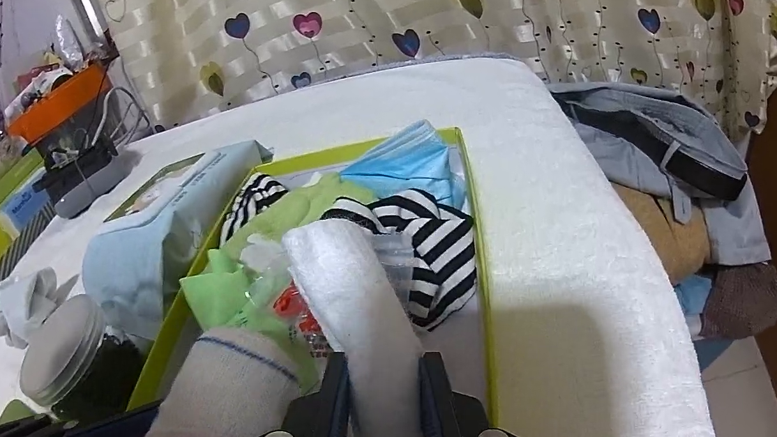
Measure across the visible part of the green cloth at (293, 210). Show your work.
Real size ≈ 7.6 cm
Endpoints: (228, 239), (356, 184)
Size in pixels = √((356 - 228)² + (239 - 184)²) = 139 px
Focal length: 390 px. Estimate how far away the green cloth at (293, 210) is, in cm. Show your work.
Depth = focal length · real size / size in pixels = 390 · 7.6 / 139 = 21.3 cm
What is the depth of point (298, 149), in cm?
35.1
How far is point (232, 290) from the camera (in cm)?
16.1
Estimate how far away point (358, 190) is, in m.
0.209
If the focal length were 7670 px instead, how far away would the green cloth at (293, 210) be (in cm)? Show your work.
Depth = focal length · real size / size in pixels = 7670 · 7.6 / 139 = 419.4 cm
